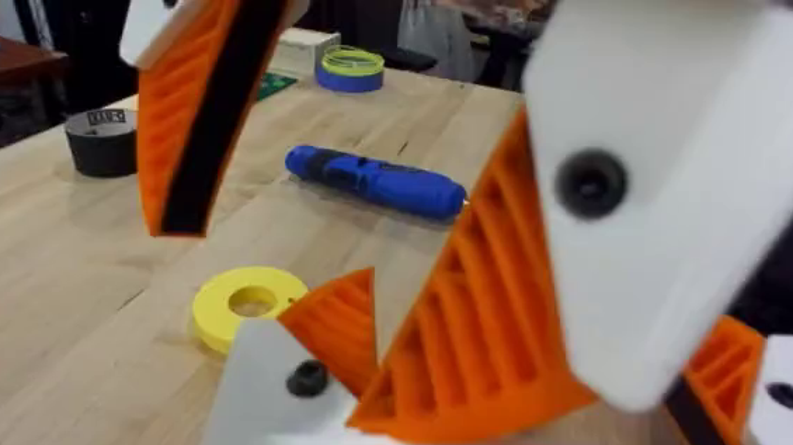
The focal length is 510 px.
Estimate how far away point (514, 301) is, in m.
0.100
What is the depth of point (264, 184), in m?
0.580
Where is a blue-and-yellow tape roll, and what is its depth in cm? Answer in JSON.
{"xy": [351, 69], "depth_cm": 84.8}
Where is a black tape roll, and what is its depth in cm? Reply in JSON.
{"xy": [103, 141], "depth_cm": 54.3}
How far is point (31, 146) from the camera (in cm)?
61.3
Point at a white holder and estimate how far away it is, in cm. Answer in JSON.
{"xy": [299, 55], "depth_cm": 88.9}
